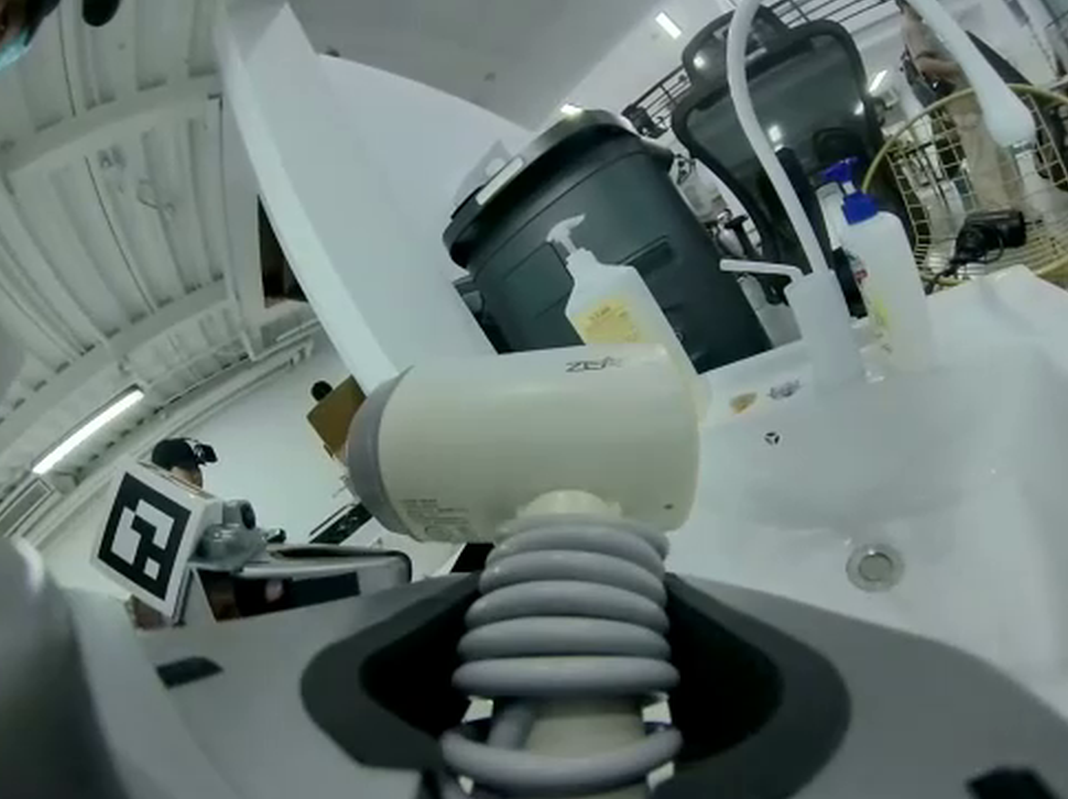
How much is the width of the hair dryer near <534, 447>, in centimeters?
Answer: 5.1cm
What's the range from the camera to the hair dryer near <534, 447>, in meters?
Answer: 0.105m
